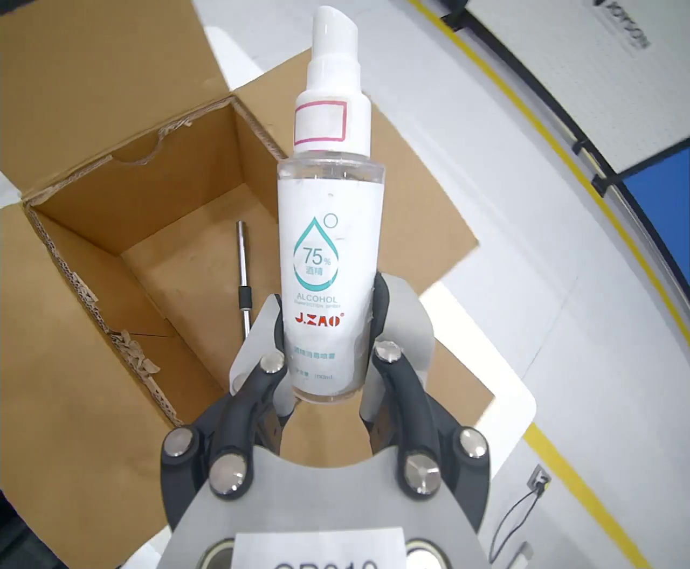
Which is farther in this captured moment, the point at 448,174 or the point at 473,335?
the point at 448,174

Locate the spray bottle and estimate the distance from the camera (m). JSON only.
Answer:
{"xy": [331, 216], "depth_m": 0.092}

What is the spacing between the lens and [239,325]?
0.38m

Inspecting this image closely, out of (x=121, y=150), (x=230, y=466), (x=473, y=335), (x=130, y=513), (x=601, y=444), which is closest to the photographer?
(x=230, y=466)

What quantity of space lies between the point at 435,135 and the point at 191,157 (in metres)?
1.50

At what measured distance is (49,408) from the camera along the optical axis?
185 millimetres

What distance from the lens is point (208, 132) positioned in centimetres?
30.2

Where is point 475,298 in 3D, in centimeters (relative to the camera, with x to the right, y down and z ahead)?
(69.5, 7.5, 128.2)

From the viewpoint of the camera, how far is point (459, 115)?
1511 mm

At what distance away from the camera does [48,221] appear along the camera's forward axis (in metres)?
0.24

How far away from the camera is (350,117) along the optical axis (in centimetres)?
9.0

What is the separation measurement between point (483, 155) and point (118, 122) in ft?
5.78

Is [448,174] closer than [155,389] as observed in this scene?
No

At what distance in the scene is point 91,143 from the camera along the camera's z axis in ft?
0.76

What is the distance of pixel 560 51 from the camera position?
1.35 m

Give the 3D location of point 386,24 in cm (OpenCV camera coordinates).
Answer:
(32.2, -164.9, 152.9)

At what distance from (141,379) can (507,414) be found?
21.69 inches

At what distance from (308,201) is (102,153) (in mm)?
279
